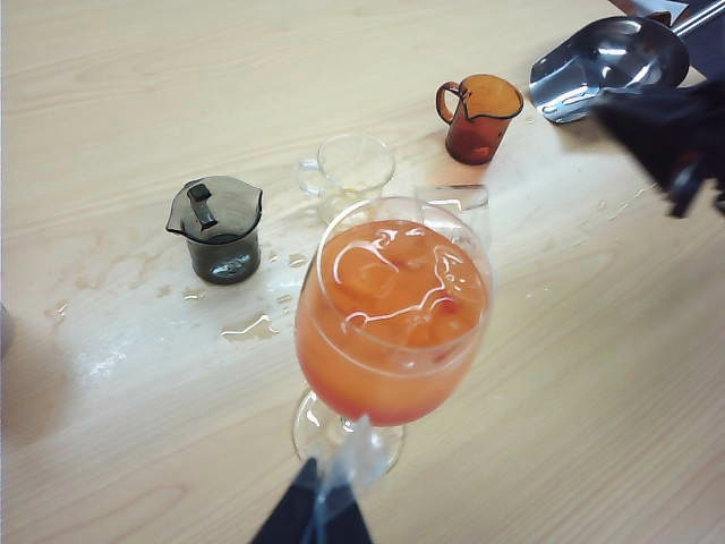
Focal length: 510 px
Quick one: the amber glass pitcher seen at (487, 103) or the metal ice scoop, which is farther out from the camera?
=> The metal ice scoop lies farther out.
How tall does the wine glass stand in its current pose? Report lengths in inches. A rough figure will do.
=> Its top is 8 inches up.
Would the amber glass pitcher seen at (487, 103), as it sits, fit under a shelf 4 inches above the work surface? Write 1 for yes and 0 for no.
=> 1
